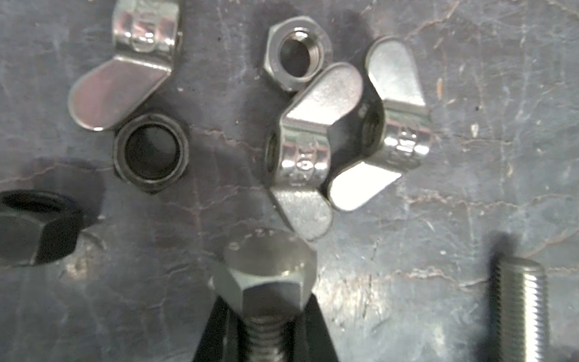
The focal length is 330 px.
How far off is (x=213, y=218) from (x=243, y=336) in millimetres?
42

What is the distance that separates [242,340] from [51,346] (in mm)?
70

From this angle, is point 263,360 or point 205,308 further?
point 205,308

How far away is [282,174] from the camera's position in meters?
0.098

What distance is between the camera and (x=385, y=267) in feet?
0.433

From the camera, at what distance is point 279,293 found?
7.3 cm

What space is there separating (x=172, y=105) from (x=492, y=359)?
0.156m

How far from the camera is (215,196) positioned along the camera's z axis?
0.358ft

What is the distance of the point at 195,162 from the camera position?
0.105 metres

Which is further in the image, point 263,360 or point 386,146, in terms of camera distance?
point 386,146

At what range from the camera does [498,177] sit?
14.0cm

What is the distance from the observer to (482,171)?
0.137 metres

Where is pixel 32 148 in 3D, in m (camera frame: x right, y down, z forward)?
(-0.075, -0.009, 0.092)

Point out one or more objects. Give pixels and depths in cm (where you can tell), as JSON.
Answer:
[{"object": "held screw", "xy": [263, 280]}, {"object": "silver hex nut", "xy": [297, 53], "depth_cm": 10.6}]

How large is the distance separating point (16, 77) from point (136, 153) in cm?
4.0

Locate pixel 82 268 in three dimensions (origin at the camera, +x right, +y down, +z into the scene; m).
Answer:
(-0.063, 0.024, 0.102)

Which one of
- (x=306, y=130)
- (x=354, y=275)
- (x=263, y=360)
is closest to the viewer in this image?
(x=263, y=360)

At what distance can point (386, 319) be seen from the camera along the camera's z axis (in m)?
0.136
